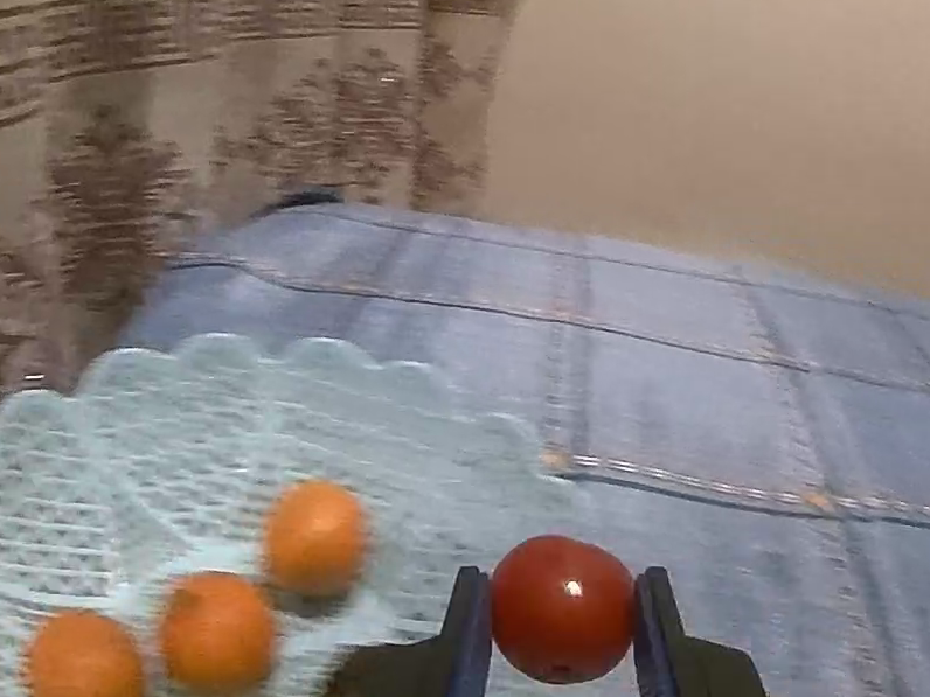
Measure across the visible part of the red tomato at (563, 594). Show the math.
Physical span ≈ 2.7 cm
Endpoints: (563, 535), (563, 685)
Span in pixels = 685 - 535 = 150 px
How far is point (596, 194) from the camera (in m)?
1.15
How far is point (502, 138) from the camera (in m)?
1.11
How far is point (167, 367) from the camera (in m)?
0.24
